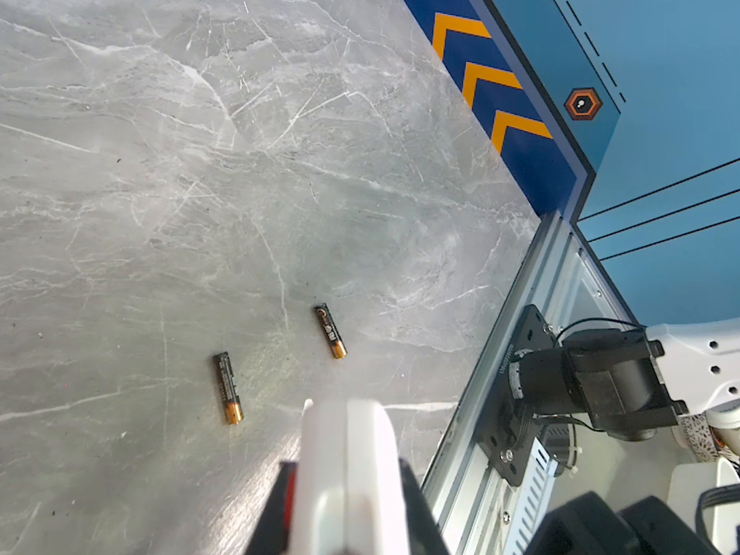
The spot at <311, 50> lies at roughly 45.0cm from the camera.
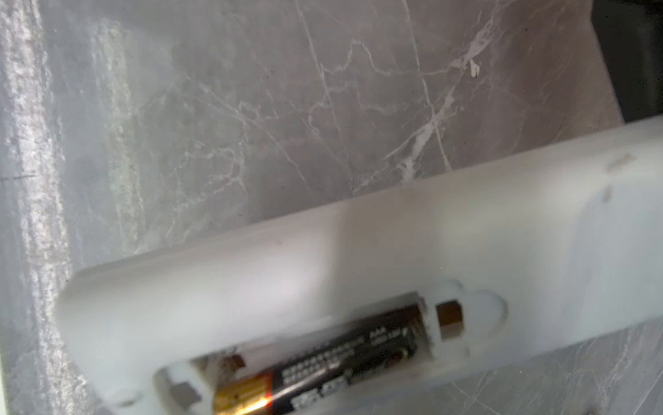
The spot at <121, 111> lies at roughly 16.3cm from the camera.
